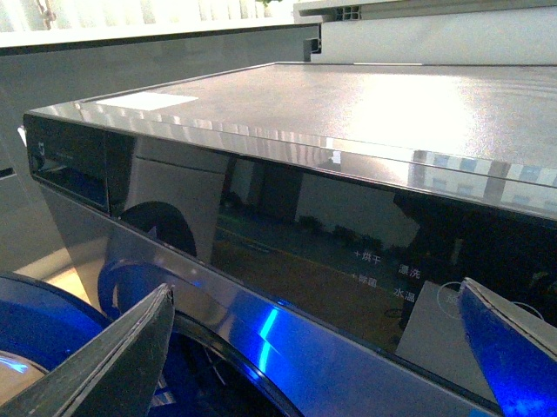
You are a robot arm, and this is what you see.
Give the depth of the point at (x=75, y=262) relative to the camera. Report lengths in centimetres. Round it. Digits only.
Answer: 48
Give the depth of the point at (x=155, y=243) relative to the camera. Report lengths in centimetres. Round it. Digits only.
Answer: 32
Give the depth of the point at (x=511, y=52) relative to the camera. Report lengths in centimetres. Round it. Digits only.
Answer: 54
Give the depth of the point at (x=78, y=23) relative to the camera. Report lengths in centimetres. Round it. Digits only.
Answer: 148
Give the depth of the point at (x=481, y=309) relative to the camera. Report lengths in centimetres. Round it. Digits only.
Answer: 9
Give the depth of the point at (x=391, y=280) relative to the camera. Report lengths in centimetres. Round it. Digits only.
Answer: 18
